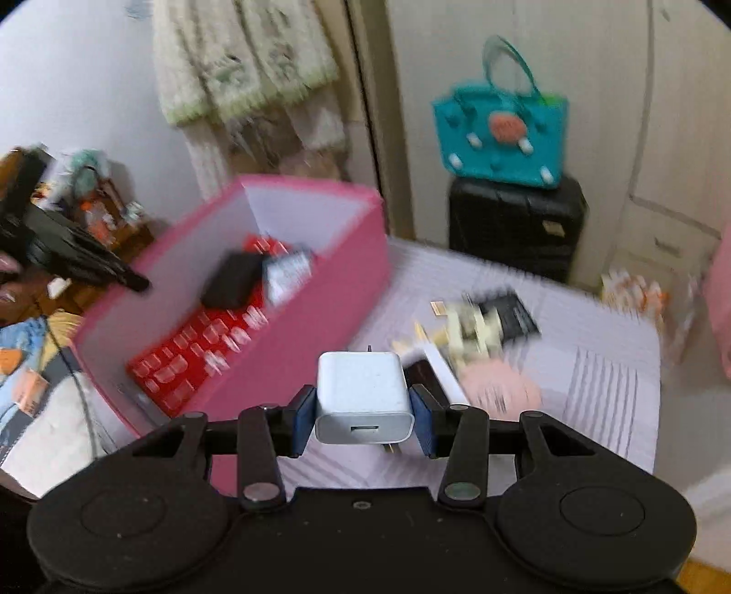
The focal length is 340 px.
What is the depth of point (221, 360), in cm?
32.7
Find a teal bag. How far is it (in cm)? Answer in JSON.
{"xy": [502, 136], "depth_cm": 63.4}
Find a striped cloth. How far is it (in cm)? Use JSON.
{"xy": [594, 374], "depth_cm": 26.9}
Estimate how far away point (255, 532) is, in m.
0.046
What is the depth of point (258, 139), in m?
1.392
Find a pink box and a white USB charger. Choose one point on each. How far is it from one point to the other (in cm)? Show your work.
Pink box: at (292, 329), depth ≈ 24.7 cm
White USB charger: at (362, 397), depth ≈ 12.9 cm
Gap across the image ≈ 5.6 cm
Depth gap = 24.7 - 12.9 = 11.8 cm
Straight-line distance = √(gap across the image² + depth gap²) = √(5.6² + 11.8²) = 13.1 cm
